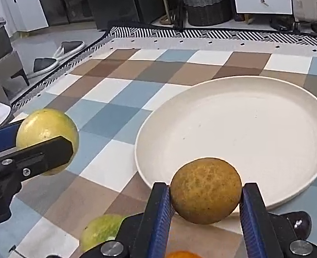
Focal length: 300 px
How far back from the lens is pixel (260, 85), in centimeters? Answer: 33.7 cm
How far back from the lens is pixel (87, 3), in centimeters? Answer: 246.5 cm
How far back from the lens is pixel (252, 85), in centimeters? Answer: 34.3 cm
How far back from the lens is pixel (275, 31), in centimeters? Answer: 157.4 cm
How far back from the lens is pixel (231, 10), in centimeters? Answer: 181.7 cm
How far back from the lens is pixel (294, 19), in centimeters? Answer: 149.4 cm
